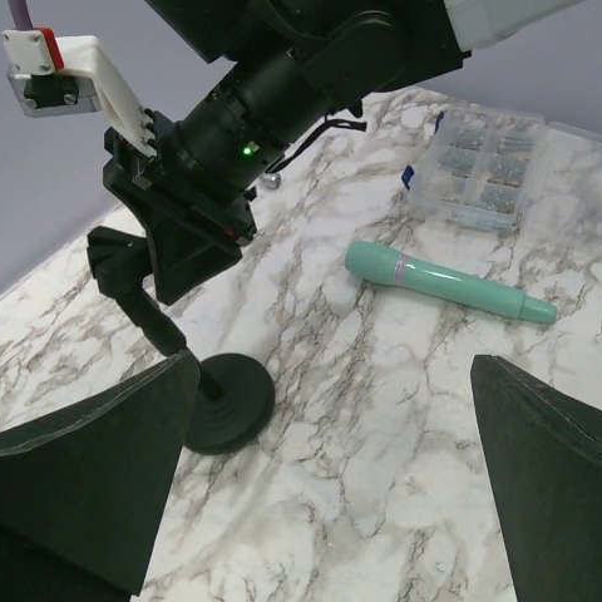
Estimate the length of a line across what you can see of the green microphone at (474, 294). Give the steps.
Physical size ≈ 23.4 cm
Edges: (346, 253), (553, 320)
Size in the image = sqrt((553 - 346)^2 + (320 - 253)^2) = 218 px
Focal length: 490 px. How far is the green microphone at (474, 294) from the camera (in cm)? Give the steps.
Depth = focal length * physical size / size in the image = 490 * 23.4 / 218 = 52.6 cm
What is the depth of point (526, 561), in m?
0.11
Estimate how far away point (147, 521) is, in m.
0.12
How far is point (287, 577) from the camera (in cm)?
41.3
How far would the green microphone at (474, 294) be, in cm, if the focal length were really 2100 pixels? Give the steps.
Depth = focal length * physical size / size in the image = 2100 * 23.4 / 218 = 225.4 cm
